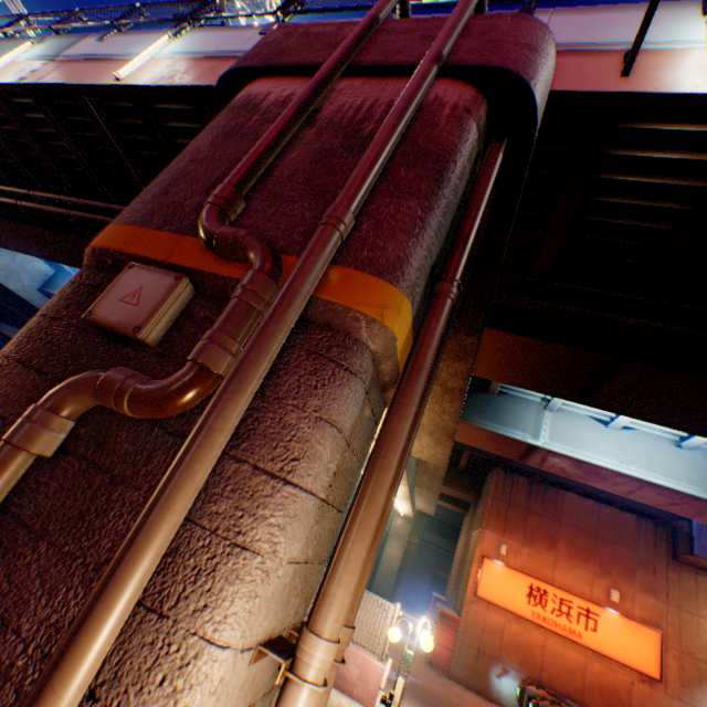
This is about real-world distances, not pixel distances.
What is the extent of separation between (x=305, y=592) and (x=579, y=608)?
17.6 m

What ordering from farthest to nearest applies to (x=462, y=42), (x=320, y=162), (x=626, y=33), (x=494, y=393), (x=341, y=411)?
(x=494, y=393), (x=626, y=33), (x=462, y=42), (x=320, y=162), (x=341, y=411)

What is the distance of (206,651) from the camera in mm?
1688

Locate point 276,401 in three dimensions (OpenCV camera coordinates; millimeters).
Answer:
(-485, 304, 2234)

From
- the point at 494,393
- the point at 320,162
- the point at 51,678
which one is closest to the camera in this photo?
the point at 51,678

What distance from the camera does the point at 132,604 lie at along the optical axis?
157cm

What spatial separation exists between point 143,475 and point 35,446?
1.97ft

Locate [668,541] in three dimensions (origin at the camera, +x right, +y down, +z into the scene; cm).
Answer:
(1359, 812, 1523)

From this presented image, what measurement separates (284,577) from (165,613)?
1.99 ft

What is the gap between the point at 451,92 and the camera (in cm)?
370

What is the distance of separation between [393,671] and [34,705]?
14.2 m

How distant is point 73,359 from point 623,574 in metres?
20.5

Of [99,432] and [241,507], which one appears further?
[99,432]

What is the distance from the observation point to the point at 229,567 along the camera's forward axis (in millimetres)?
1831

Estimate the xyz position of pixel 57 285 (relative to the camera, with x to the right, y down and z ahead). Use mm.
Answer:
(-15569, -3579, 18625)

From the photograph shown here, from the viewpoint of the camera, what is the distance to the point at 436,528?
39.2 meters

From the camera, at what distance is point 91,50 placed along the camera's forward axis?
8.78 metres

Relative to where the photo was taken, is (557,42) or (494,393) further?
(494,393)

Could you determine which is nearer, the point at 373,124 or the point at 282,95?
the point at 373,124

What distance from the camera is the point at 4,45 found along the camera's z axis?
10.3 meters

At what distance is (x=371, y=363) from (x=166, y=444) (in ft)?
4.72

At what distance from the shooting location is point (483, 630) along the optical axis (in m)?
14.7

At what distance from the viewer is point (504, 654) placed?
1426cm
